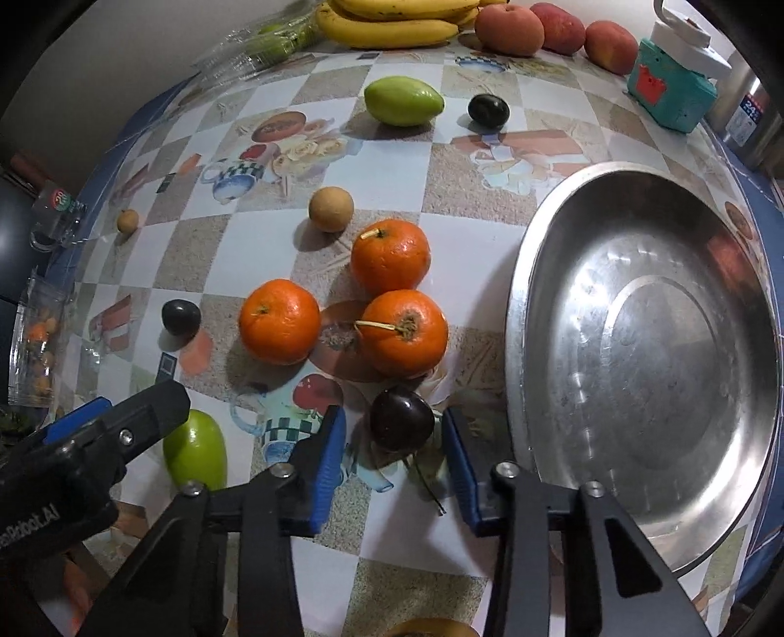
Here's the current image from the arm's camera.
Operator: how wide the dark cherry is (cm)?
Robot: 3.0
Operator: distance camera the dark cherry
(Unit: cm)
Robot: 11.9
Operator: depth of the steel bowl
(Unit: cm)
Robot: 12.4
